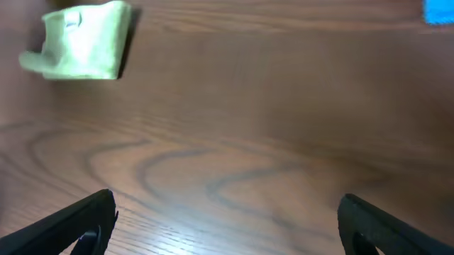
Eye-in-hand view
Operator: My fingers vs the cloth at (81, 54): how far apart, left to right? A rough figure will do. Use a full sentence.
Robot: The off-center distance of the cloth at (81, 54) from the gripper centerline is 0.22m left.
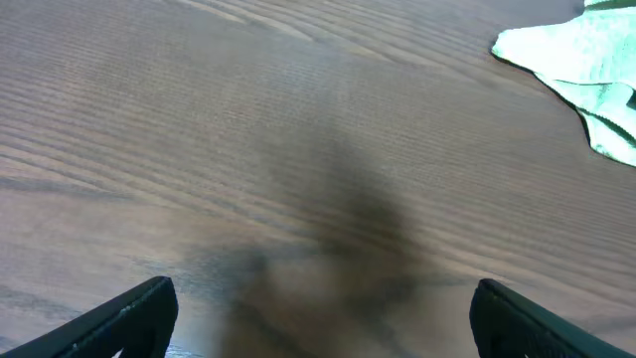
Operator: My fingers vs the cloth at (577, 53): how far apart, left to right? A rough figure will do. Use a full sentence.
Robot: The off-center distance of the cloth from the gripper centerline is 0.27m right.
